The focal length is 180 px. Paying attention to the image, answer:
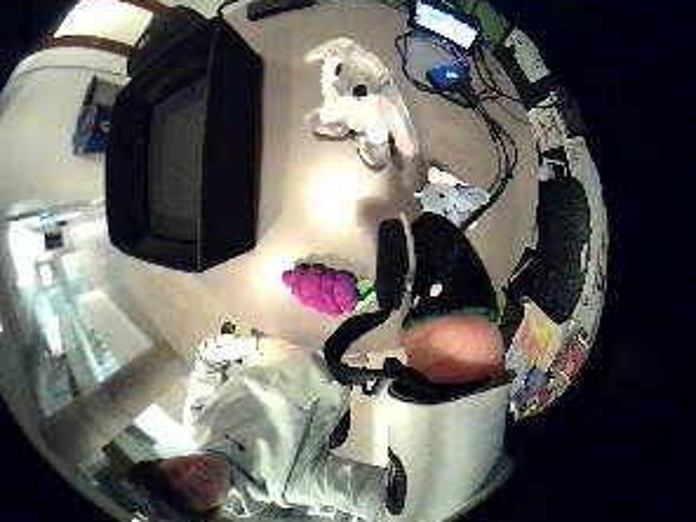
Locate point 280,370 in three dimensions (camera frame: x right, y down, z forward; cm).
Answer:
(-19.0, 35.5, 50.4)

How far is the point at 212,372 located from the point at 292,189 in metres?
0.659

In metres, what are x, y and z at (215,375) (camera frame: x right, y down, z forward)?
(-0.420, 0.415, 0.455)

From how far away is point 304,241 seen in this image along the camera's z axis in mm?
294

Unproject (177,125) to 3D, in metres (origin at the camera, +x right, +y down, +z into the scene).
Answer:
(-0.357, -0.305, 0.213)

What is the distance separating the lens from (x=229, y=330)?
52.5 cm

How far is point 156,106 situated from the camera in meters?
0.184

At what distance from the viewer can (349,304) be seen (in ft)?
0.910

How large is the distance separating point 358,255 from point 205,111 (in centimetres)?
29.8

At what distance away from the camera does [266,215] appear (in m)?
0.281

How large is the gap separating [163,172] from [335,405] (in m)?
0.830

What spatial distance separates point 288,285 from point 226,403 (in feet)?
1.491

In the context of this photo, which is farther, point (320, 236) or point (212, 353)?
point (212, 353)

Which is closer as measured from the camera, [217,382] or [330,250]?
[330,250]

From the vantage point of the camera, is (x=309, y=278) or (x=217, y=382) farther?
(x=217, y=382)

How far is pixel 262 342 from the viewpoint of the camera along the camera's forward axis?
1.793 feet

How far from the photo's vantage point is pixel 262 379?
0.457 m

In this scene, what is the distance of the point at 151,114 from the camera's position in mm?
187

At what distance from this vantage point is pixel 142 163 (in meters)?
0.221

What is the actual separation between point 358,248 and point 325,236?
54 mm

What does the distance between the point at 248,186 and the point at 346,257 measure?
0.200m
